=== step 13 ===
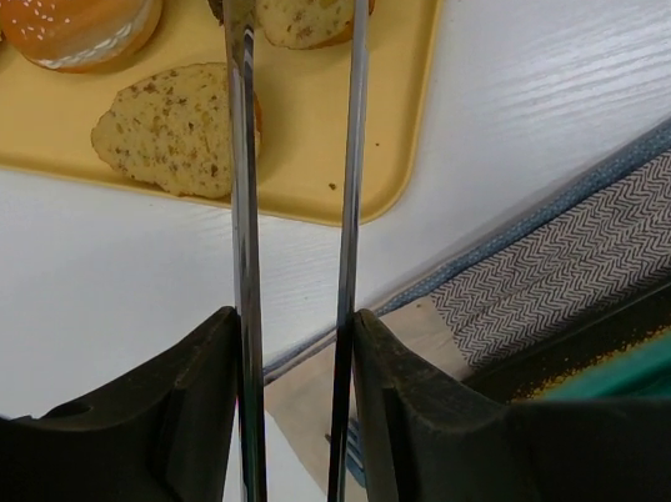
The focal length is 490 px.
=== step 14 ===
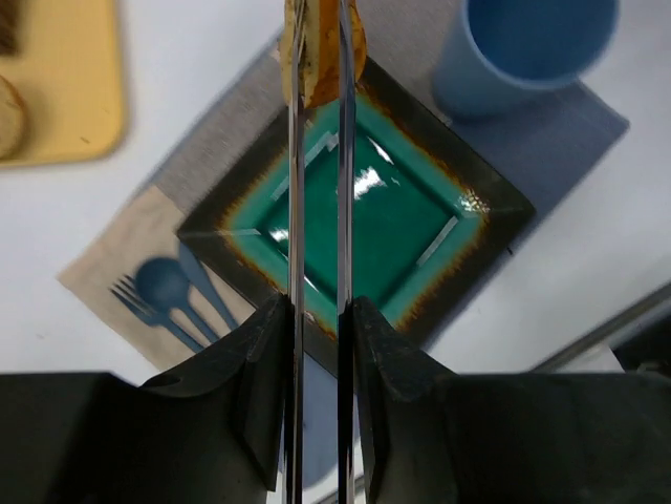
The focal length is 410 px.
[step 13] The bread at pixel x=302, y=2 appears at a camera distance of 0.204 meters.
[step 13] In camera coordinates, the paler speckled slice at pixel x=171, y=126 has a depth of 0.234 meters.
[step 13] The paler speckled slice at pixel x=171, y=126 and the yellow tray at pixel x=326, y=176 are 0.079 meters apart.
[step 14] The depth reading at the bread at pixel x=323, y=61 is 0.177 meters.
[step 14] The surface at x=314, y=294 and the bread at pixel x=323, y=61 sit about 0.194 meters from each other.
